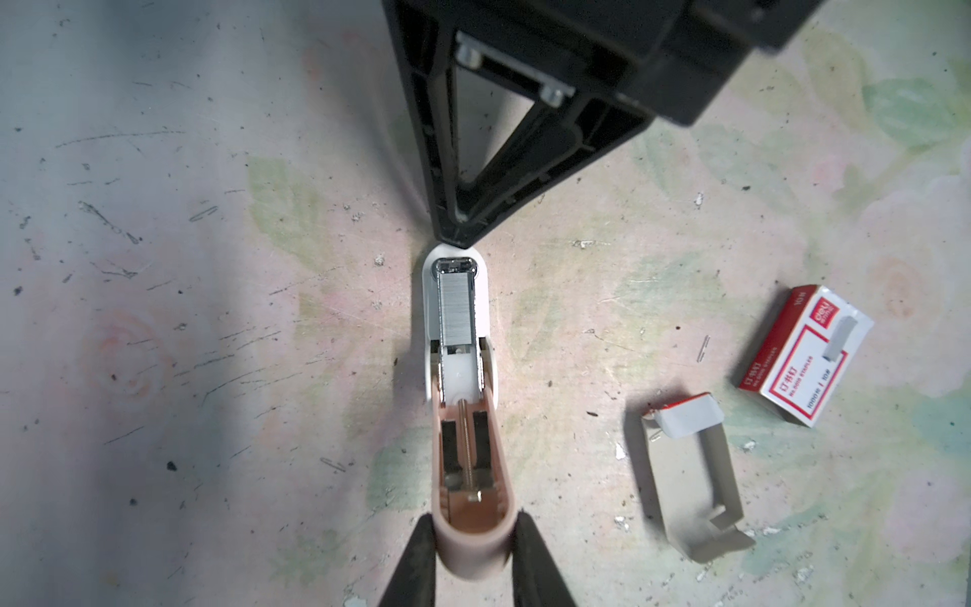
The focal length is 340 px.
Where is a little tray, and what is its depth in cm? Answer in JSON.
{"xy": [688, 472], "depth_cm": 16.2}
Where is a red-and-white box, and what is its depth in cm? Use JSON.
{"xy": [803, 351], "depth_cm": 14.8}
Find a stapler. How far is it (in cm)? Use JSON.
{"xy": [458, 378], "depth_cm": 12.9}
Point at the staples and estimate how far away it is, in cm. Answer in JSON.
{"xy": [456, 310], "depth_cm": 13.3}
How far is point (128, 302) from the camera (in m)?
0.143
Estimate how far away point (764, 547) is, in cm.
16.6
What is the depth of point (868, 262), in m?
0.162
